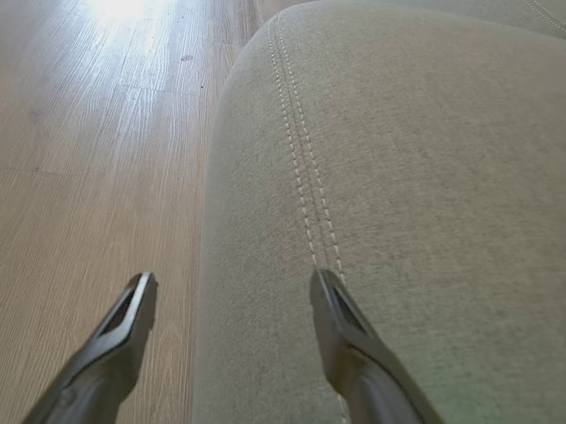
Query: From this vantage point, how far off is the seat at (469, 214)?
Options: 8.1 centimetres | 4.3 centimetres | 29.2 centimetres | 15.4 centimetres
Result: 15.4 centimetres
Query: For this image, determine the depth of point (73, 194).
Options: 501.7 centimetres | 241.2 centimetres | 116.0 centimetres | 55.8 centimetres
Result: 55.8 centimetres
Query: Report the depth value at point (554, 22).
Options: 30.0 centimetres | 57.5 centimetres | 110.2 centimetres
Result: 57.5 centimetres
Query: How much further from the camera does point (516, 14) appear to be than point (283, 414)?
Options: 50.8 centimetres | 32.1 centimetres
Result: 50.8 centimetres
Query: Can you tell how far point (59, 100) is from the camera?
Options: 71.1 centimetres | 177.7 centimetres | 44.9 centimetres | 112.4 centimetres
Result: 71.1 centimetres
Query: How far from the camera would you say point (37, 371) is?
Options: 68.2 centimetres | 37.8 centimetres
Result: 37.8 centimetres
Query: the depth at point (273, 410)?
Options: 26.6 centimetres | 18.5 centimetres | 38.2 centimetres | 12.9 centimetres
Result: 12.9 centimetres
